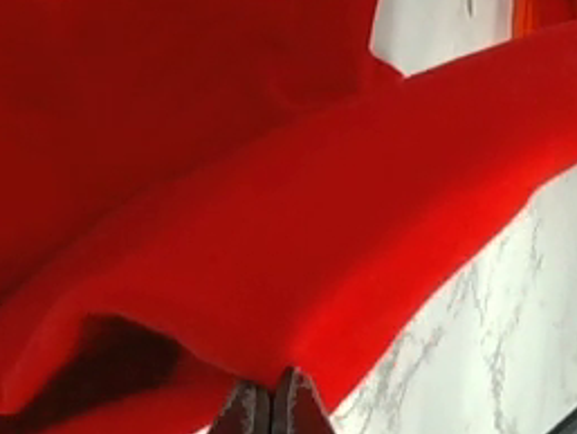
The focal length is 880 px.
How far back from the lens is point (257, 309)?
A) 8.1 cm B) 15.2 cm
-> B) 15.2 cm
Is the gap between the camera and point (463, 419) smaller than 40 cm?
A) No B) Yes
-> A) No
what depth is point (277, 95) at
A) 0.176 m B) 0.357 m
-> B) 0.357 m
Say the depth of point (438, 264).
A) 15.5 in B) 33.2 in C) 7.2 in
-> C) 7.2 in
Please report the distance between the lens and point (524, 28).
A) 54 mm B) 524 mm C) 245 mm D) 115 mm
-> B) 524 mm
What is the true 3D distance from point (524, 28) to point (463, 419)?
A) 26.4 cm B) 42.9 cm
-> A) 26.4 cm
